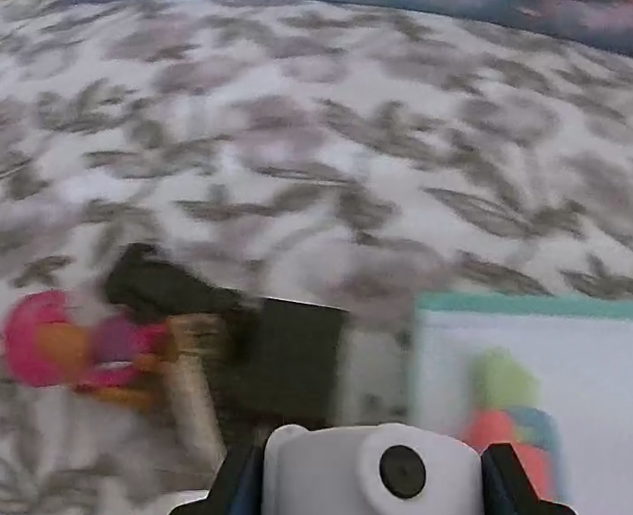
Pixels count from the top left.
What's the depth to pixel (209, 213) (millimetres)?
294
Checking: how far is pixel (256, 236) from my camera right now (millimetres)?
286
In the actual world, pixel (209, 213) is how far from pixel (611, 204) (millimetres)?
240
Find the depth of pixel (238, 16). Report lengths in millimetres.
401
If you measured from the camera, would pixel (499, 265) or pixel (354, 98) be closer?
pixel (499, 265)
